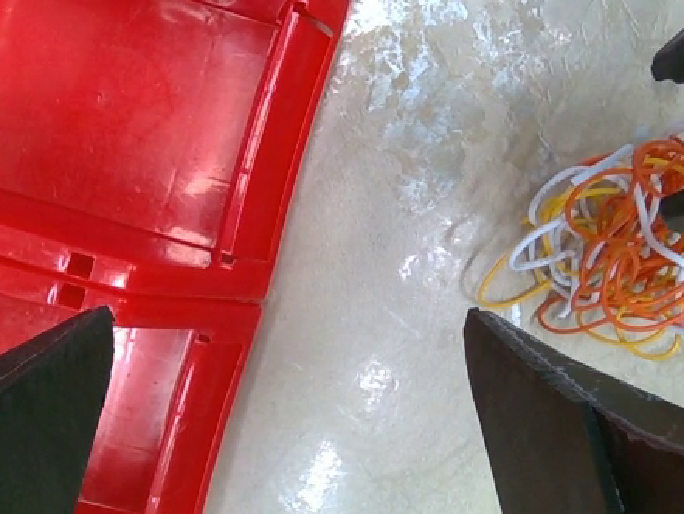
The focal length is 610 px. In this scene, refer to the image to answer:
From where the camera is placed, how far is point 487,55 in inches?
10.25

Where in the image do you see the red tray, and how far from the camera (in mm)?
(78,93), 246 mm

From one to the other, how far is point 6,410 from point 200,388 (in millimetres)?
128

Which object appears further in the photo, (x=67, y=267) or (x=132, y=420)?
(x=132, y=420)

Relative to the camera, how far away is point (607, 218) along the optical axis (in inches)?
9.58

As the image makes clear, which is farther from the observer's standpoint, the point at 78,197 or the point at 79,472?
the point at 78,197

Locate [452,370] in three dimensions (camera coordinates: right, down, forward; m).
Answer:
(0.048, 0.050, 0.273)

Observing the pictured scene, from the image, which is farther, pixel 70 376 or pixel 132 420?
pixel 132 420

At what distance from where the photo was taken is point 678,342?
279 millimetres

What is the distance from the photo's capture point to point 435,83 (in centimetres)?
25.9

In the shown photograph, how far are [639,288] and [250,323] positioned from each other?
148mm

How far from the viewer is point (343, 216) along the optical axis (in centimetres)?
26.2

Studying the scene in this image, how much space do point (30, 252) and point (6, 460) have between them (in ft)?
0.313

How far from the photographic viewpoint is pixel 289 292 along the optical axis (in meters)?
0.263

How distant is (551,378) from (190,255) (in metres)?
0.186

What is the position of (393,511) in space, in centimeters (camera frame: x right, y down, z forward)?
(2.3, 11.3, 27.7)

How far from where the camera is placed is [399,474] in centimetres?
27.5

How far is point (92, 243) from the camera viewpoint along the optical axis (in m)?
0.194
